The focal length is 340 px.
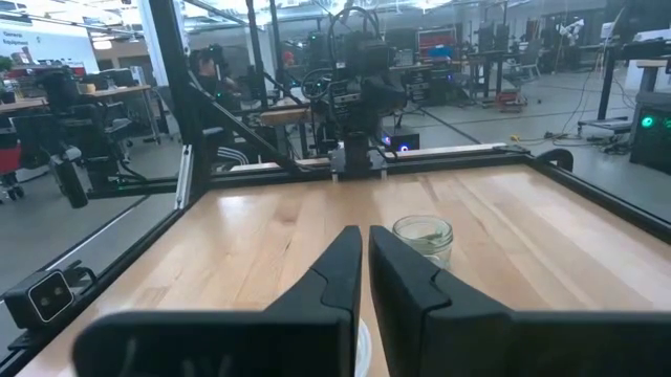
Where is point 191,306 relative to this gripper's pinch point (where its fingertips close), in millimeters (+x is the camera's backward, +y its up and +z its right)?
(-280, -118, -175)

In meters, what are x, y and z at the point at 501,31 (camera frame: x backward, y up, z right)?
(-4.604, 2.134, 2.287)

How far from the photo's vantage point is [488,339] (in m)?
0.042

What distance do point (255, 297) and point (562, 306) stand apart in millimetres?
324

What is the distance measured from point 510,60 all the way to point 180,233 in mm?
5300

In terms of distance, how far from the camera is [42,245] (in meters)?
2.540

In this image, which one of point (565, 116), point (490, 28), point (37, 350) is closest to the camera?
point (37, 350)

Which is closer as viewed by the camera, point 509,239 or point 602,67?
point 509,239

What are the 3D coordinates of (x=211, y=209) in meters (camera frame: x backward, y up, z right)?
(-0.664, -0.043, -0.241)

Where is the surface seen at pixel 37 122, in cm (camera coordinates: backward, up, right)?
(-72.2, 14.1, -63.8)

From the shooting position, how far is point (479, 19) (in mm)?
4612

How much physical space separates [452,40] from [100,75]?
4.717 meters

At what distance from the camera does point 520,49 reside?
4.660 metres

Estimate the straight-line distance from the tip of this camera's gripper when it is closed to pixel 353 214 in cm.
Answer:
47.8

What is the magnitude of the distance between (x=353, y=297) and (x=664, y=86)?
4.620 metres

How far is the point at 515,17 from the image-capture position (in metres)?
4.574

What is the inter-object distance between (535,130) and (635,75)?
109.3cm

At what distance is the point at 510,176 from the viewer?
0.681 meters

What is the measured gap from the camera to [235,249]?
0.505 meters

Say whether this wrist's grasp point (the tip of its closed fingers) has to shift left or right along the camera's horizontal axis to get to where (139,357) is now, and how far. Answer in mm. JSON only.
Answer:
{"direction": "left", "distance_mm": 31}

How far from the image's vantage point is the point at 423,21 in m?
4.600

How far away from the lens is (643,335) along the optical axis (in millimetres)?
34

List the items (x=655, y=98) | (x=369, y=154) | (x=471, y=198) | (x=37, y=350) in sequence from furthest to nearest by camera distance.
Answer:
(x=655, y=98), (x=369, y=154), (x=471, y=198), (x=37, y=350)

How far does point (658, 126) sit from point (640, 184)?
2.335 feet

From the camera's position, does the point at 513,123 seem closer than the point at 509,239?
No

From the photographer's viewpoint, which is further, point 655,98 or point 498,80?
point 498,80

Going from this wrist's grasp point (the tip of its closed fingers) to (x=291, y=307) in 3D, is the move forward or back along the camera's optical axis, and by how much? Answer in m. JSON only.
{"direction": "back", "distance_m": 0.051}
